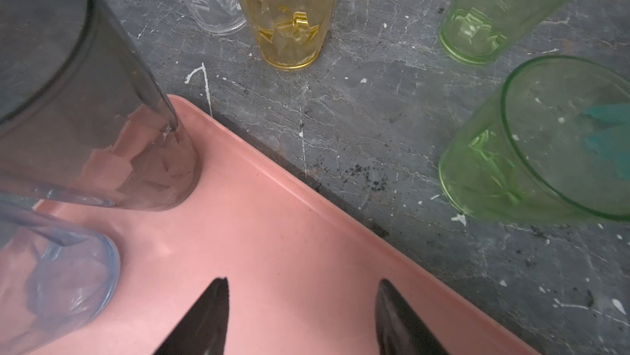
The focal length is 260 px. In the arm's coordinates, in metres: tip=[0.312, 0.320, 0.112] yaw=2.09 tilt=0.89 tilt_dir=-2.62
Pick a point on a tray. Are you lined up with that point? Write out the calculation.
Tray: at (254, 230)
Going straight down, the gripper lands at: (297, 278)
Gap right in the image ~ -0.032 m
Gap up in the image ~ 0.030 m
Image right, in the arm's axes = (cos(yaw), sin(yaw)) = (cos(2.09), sin(2.09)) = (-0.496, 0.868)
Image up, in the arm's axes = (-sin(yaw), cos(yaw)) = (-0.868, -0.496)
Move = gap right * image right + gap up * image up = -0.032 * (-0.496, 0.868) + 0.030 * (-0.868, -0.496) = (-0.010, -0.043) m
Target = tip + move = (0.312, 0.320) + (-0.010, -0.043) = (0.302, 0.277) m
Length of the move = sqrt((-0.010)**2 + (-0.043)**2) = 0.044 m
Lined up (within 0.02 m)? 0.044 >= 0.02, so no
